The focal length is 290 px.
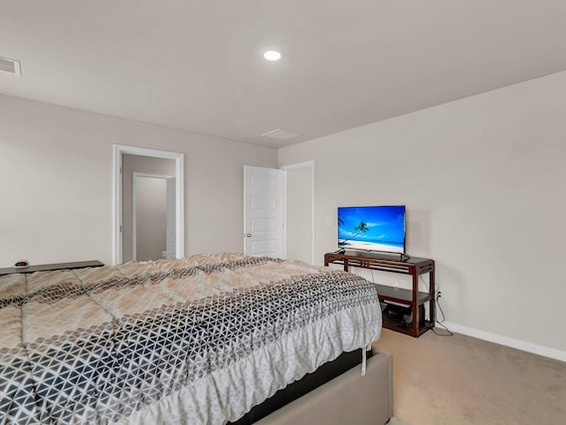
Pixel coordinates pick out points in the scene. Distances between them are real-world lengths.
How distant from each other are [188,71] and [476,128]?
299 centimetres

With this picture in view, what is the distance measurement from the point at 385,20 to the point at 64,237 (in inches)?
156

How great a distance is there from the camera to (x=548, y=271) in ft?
8.45

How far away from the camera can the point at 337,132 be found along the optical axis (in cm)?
450

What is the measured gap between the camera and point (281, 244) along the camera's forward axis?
5523mm

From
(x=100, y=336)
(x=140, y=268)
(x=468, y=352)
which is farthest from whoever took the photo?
(x=468, y=352)

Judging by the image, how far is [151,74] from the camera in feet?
8.82

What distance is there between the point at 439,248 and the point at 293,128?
257 cm

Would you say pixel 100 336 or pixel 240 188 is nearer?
pixel 100 336

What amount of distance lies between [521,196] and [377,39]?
6.87 ft

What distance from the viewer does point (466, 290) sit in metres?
3.10

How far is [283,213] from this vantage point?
555 centimetres

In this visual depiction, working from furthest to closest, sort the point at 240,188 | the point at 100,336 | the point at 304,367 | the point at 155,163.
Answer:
1. the point at 155,163
2. the point at 240,188
3. the point at 304,367
4. the point at 100,336

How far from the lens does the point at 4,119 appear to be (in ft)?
10.6

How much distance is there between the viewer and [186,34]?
6.87ft

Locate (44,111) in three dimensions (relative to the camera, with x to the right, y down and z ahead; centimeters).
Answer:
(-272, -115, 342)

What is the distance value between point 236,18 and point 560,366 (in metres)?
3.77

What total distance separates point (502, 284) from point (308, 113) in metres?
2.87

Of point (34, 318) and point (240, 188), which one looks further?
point (240, 188)

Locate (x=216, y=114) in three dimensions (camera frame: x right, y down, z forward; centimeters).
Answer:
(-85, -125, 376)

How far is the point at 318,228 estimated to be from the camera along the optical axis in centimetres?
482

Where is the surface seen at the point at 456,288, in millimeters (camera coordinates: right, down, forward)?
(1963, 854, 3178)

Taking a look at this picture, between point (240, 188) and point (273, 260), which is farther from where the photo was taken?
point (240, 188)
